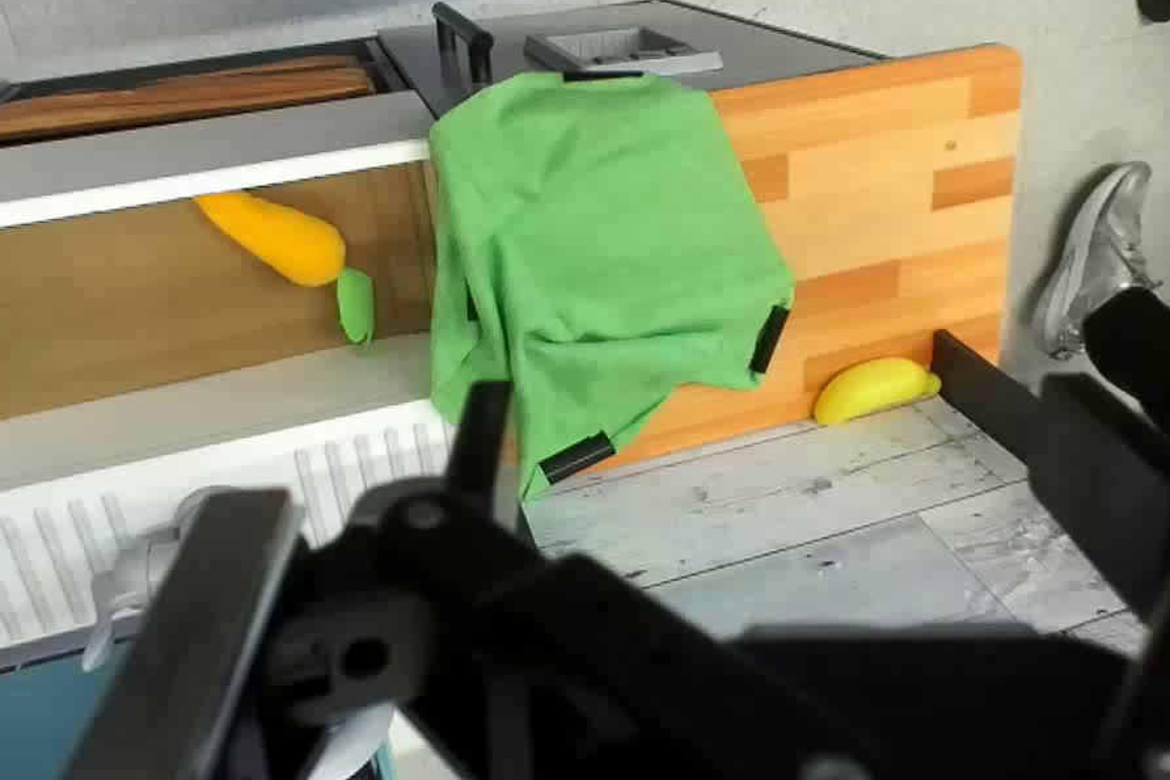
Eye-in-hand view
[request] How wide is the green cloth at pixel (620, 228) from the gripper's point of view? In millimetres, please. Number only.
[reply] 220
[request] What's the distance to the green cloth at pixel (620, 228) from the camera position? In millimetres, please. Number only.
[reply] 589
